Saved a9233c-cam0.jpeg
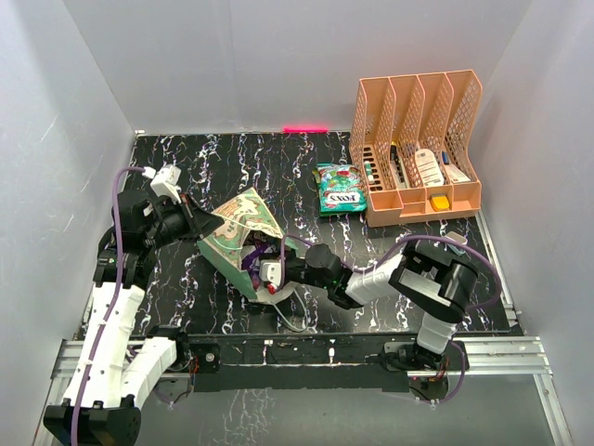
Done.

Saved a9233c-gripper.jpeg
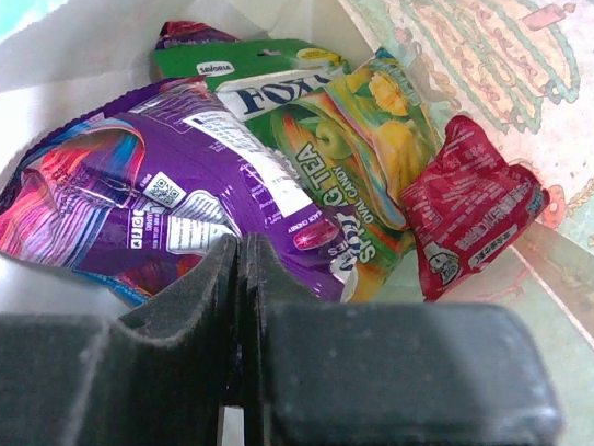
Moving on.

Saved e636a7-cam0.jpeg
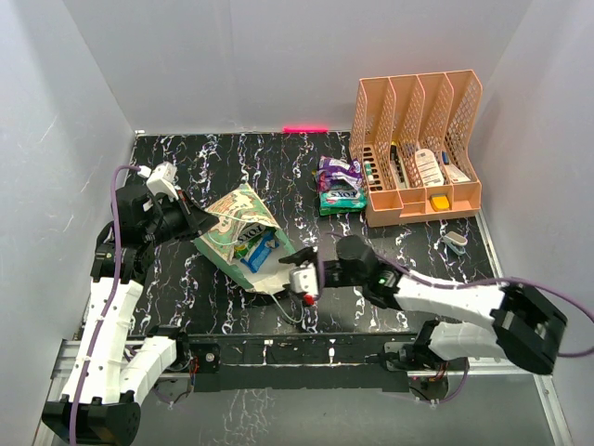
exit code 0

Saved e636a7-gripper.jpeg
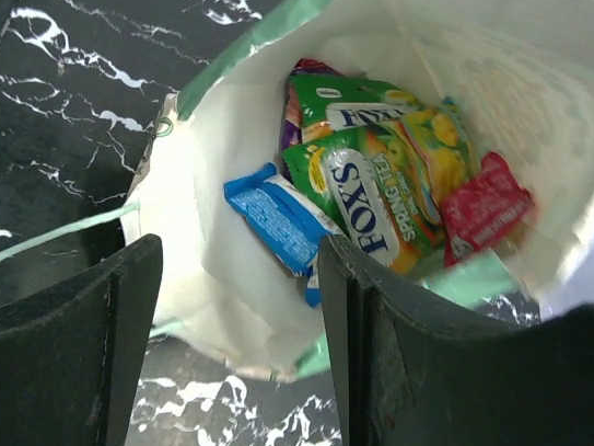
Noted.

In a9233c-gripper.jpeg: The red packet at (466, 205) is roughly 6.0 cm across.
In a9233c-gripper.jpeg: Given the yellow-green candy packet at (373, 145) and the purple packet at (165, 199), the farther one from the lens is the yellow-green candy packet.
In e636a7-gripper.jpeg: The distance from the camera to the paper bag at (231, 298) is 26.8 cm.
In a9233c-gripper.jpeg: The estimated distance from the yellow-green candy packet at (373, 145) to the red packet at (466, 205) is 5.7 cm.
